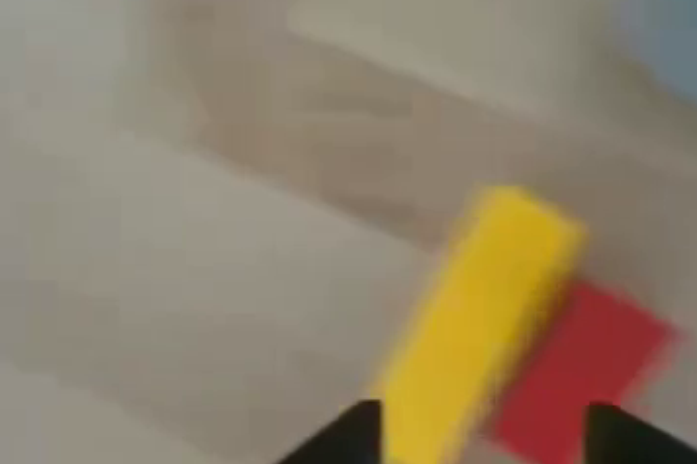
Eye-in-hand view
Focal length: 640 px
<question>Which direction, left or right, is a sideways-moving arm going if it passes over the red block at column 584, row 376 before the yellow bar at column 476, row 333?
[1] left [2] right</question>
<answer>[1]</answer>
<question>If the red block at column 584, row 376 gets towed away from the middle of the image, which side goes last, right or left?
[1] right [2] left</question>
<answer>[2]</answer>
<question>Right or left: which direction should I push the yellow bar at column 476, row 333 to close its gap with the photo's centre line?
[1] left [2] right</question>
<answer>[1]</answer>
